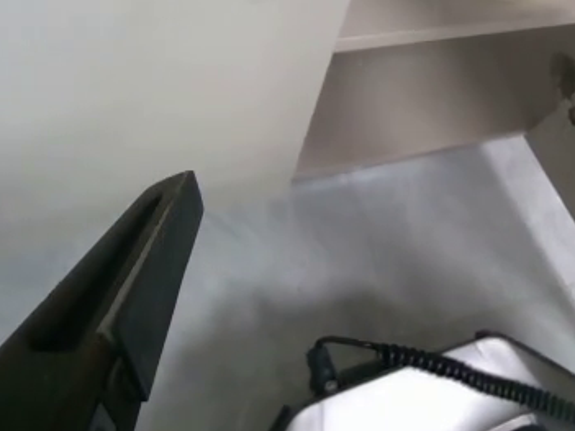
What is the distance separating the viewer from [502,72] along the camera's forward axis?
29.56 inches

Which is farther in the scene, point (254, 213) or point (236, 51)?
point (254, 213)

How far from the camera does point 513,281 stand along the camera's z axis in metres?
0.83

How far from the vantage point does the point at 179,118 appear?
454mm

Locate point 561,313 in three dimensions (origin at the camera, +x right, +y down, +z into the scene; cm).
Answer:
(44.7, 16.2, 82.3)

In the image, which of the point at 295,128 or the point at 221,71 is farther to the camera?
the point at 295,128

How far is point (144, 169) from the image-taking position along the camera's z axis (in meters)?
0.53

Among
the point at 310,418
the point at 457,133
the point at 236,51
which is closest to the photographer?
the point at 236,51

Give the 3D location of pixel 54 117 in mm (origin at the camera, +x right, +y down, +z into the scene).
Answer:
(-164, -70, 405)

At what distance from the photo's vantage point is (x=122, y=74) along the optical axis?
1.221ft

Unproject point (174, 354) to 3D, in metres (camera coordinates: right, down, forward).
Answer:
(-0.150, 0.188, 0.749)

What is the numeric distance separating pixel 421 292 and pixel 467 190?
19.8 cm

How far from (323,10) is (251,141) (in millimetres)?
199

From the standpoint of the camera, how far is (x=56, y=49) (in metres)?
0.33

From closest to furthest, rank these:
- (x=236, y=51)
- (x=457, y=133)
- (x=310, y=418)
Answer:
(x=236, y=51)
(x=310, y=418)
(x=457, y=133)

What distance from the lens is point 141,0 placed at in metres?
0.31

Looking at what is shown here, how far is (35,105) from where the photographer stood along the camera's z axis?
0.38 metres

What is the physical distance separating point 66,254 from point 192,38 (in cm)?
50.8

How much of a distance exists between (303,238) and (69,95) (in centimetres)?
48.3

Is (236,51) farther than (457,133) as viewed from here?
No

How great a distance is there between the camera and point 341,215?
32.91 inches

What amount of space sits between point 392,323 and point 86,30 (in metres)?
0.61

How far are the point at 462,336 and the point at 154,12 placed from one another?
2.182 ft
